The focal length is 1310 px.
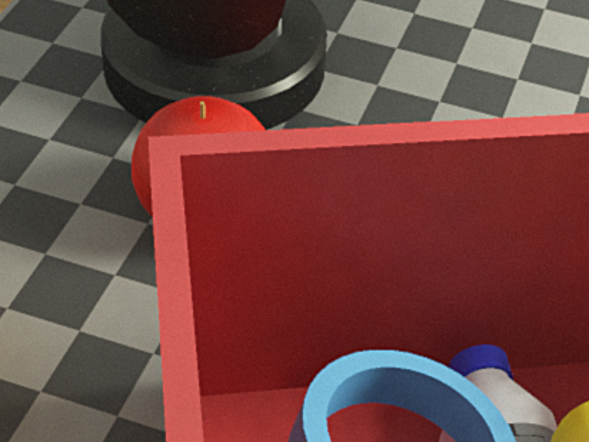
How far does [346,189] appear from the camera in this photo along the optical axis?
575 millimetres

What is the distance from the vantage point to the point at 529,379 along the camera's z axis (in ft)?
2.237

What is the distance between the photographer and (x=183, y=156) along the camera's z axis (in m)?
0.550

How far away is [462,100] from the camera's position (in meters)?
0.842

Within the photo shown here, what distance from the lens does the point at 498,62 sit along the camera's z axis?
2.858 feet

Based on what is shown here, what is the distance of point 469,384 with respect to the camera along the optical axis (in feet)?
1.907

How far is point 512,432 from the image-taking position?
0.590 m

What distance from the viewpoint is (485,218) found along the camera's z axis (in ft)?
1.967
